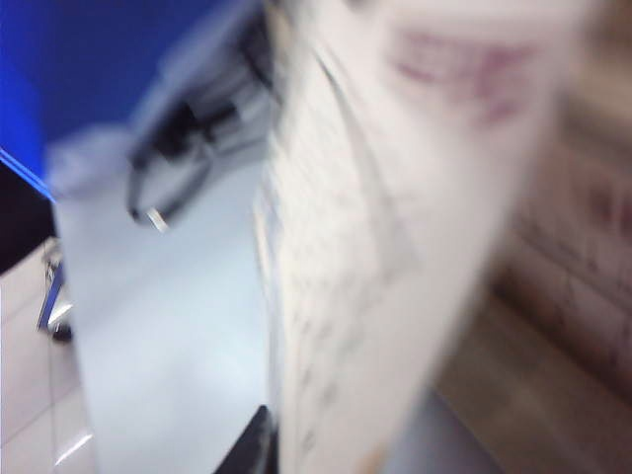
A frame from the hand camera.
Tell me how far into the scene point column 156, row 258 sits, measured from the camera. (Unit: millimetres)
322
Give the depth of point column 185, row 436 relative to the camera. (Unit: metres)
0.224
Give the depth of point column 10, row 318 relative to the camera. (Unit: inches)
76.6
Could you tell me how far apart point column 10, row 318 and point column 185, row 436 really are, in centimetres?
215.9
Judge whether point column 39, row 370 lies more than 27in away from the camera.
Yes.
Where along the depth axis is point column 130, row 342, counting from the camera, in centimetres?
28.2
